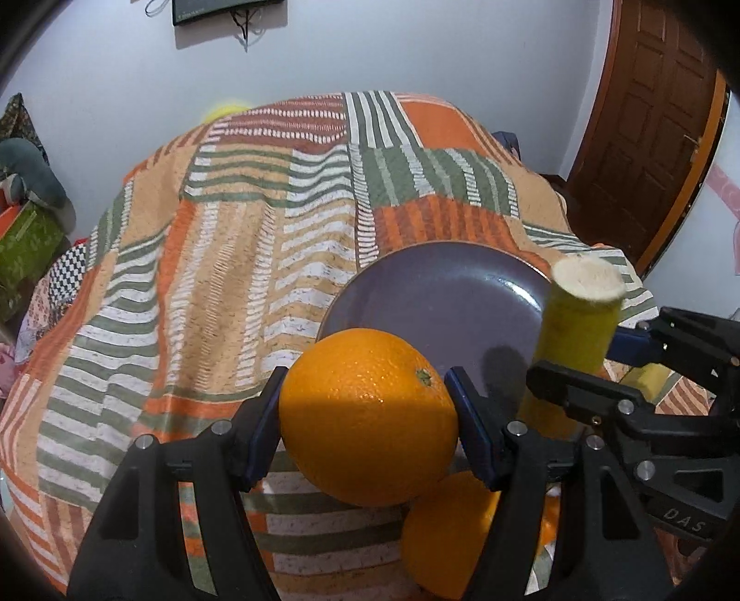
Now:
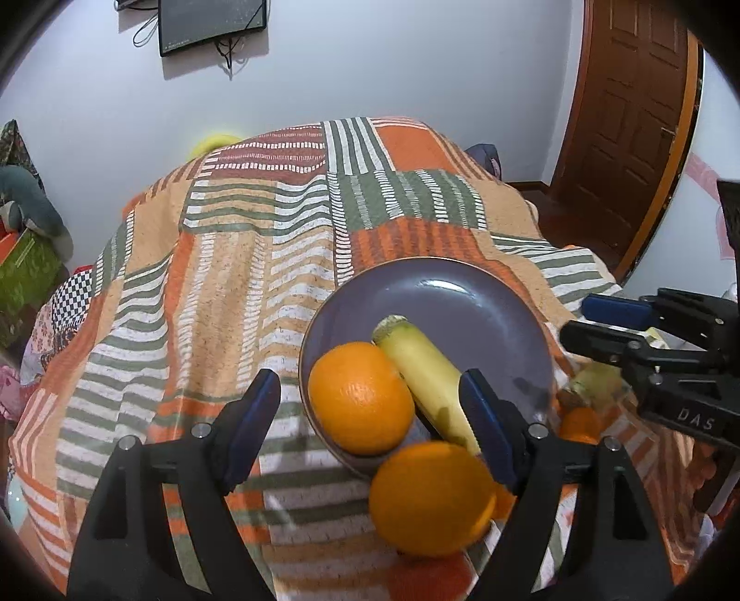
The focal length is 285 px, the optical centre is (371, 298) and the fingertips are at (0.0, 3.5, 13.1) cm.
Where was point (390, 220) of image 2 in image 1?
[419, 198]
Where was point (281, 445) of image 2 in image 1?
[289, 462]
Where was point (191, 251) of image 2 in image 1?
[191, 221]
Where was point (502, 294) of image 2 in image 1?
[544, 289]
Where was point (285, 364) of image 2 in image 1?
[294, 360]
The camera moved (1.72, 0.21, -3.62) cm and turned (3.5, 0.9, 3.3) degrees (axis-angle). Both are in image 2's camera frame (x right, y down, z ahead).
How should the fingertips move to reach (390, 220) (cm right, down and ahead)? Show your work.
Same point in image 1: (419, 198)
Lens distortion: too large to triangulate
Depth ≈ 31.8 cm
Right of the camera ≈ 2.2 cm
Down from the camera ≈ -8.9 cm
Offset = (right, down, depth) − fingertips = (2.2, -8.9, 31.8) − (0.0, 3.5, 13.1) = (2.2, -12.4, 18.7) cm
Between the fingers? no
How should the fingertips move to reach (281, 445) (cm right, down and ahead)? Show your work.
Same point in image 1: (289, 462)
Lens distortion: significant, but it mostly cancels in the depth
Without the rotation = (289, 462) rotated by (-3.5, -0.9, -3.3) degrees = (291, 492)
Shift in y = 492 − 445 = 47 px
Pixels from centre = 492 − 298 = 194 px
Depth = (focal length × move down − pixels from centre × move ahead) / shift = (285 × 0.21 − 194 × (-3.62)) / 47 = (59.85 − (-702.28)) / 47 = 762.13 / 47 = 16.2 cm
Right of the camera ≈ -5.8 cm
Down from the camera ≈ 9.6 cm
Offset = (right, down, depth) − fingertips = (-5.8, 9.6, 16.2) − (0.0, 3.5, 13.1) = (-5.8, 6.1, 3.1) cm
Between the fingers? no
